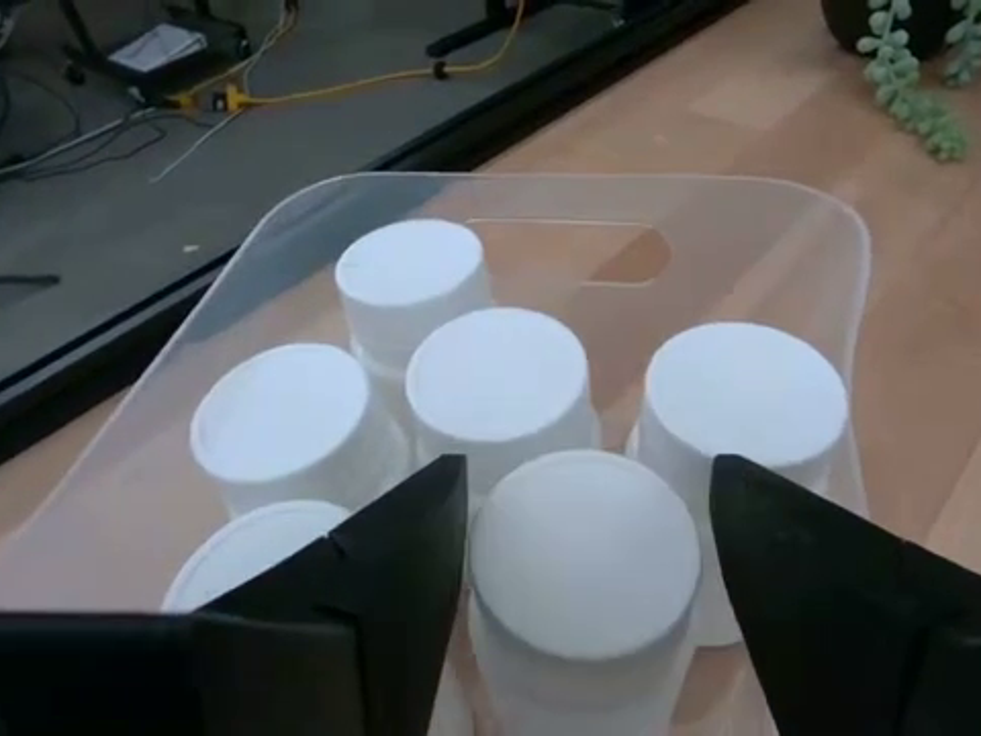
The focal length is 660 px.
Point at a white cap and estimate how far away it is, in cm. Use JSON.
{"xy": [583, 548], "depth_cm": 9.9}
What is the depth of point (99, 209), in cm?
206.7
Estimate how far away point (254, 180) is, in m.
2.102
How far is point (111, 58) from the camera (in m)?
2.603
